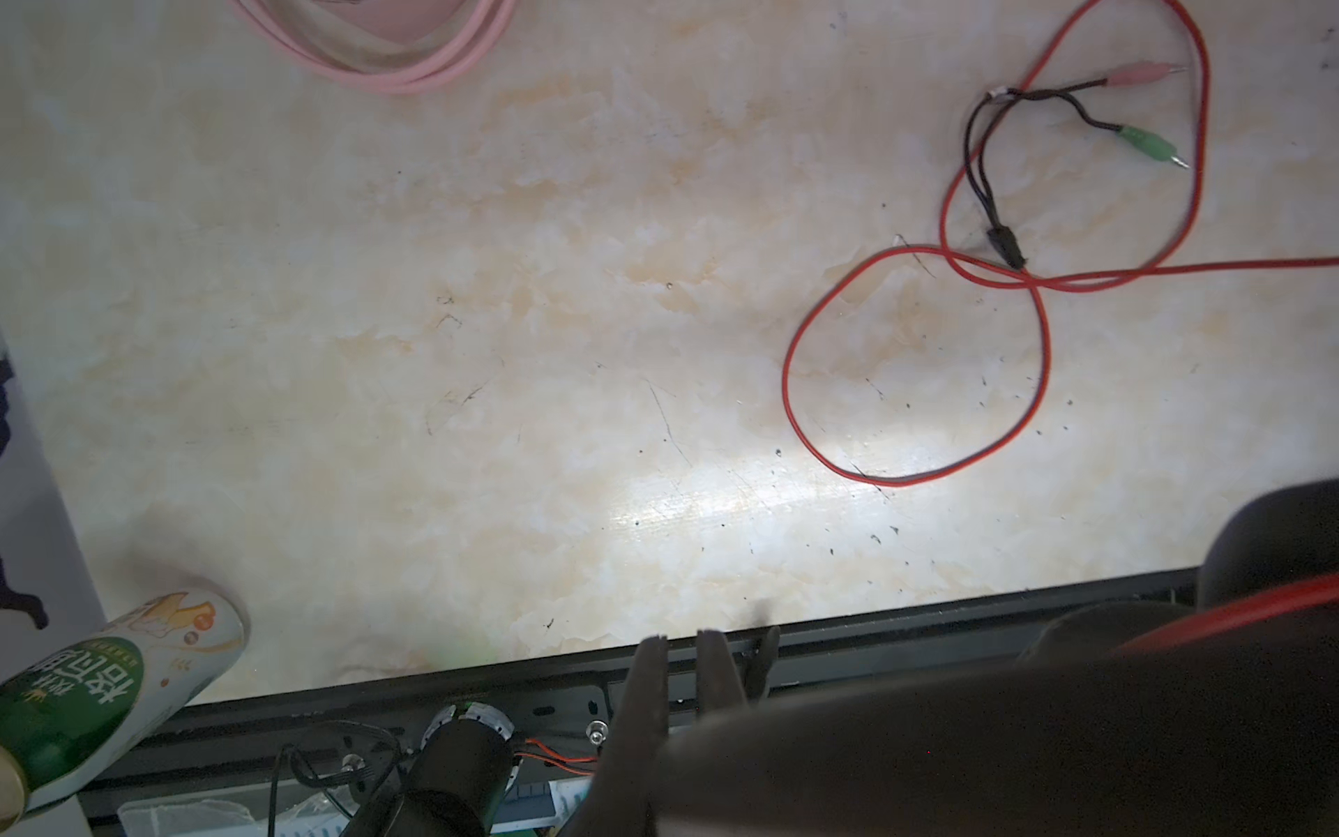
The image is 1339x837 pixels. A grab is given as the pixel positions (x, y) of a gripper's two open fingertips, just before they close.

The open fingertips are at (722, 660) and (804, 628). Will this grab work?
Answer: Yes

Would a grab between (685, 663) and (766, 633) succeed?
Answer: No

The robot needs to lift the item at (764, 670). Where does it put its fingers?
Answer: [[736, 684], [787, 601]]

